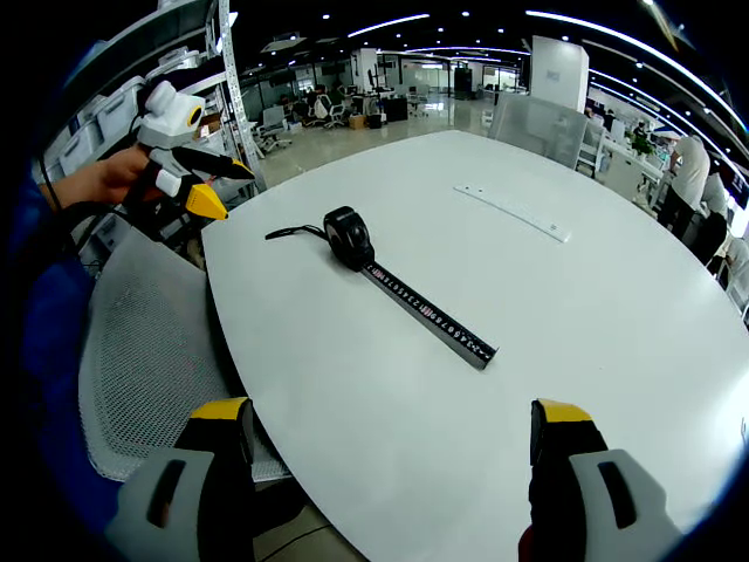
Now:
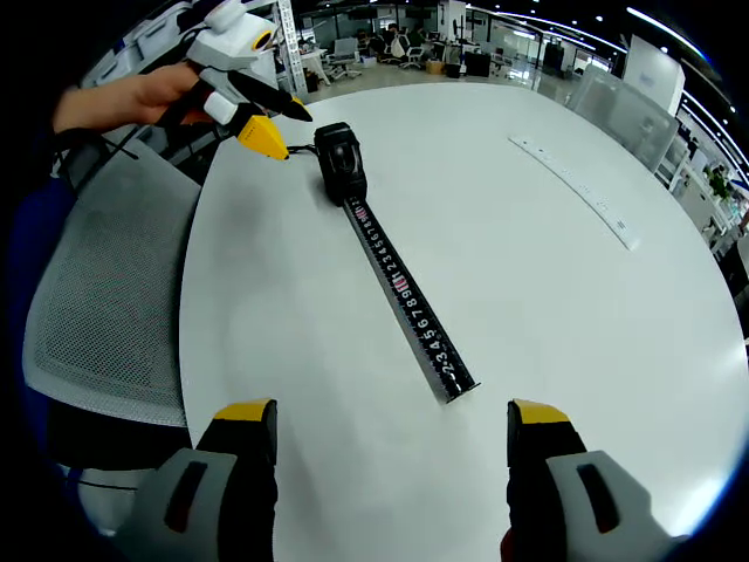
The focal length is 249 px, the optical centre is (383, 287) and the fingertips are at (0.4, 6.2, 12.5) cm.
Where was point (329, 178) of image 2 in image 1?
[342, 251]
